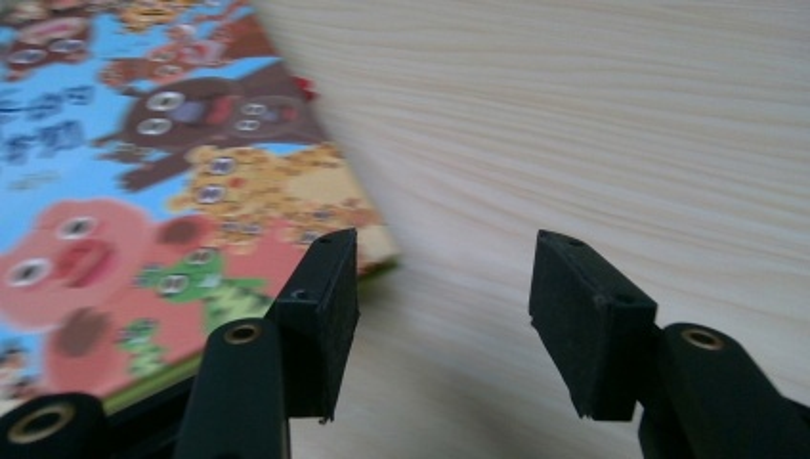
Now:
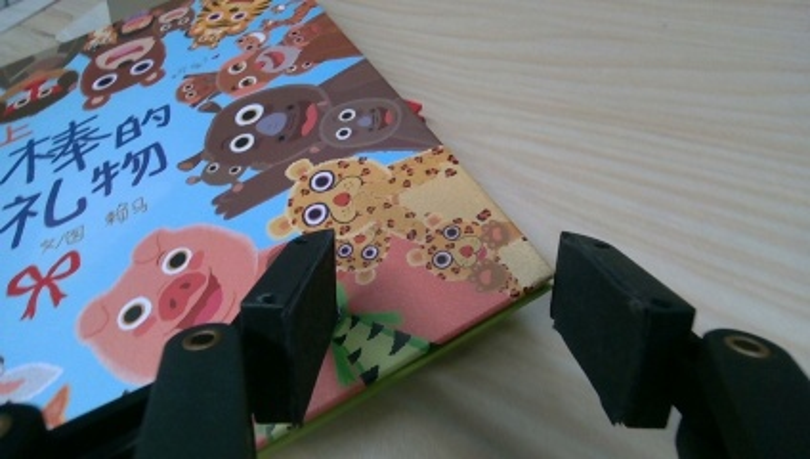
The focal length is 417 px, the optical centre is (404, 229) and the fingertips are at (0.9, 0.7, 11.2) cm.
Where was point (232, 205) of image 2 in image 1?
[136, 182]
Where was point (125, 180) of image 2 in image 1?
[37, 152]
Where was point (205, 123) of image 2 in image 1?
[123, 105]
